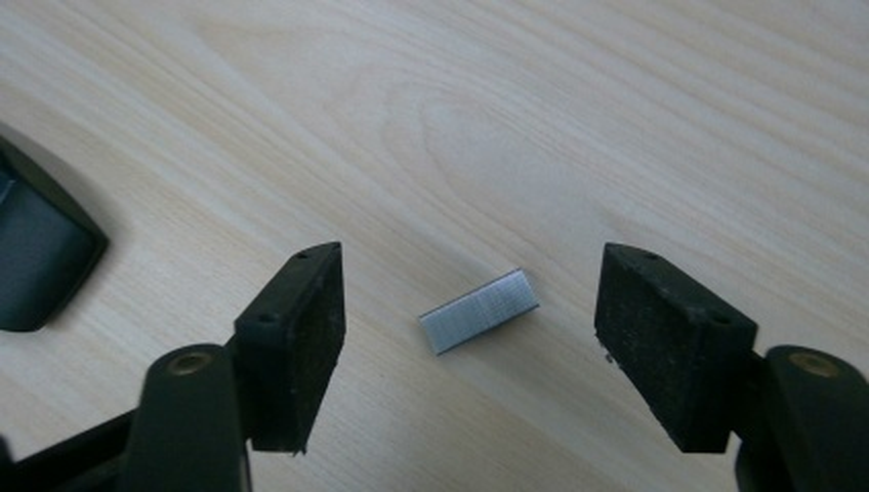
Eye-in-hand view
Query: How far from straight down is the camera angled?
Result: roughly 8 degrees
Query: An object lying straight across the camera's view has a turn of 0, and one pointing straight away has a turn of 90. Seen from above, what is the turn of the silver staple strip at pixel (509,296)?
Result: roughly 26 degrees
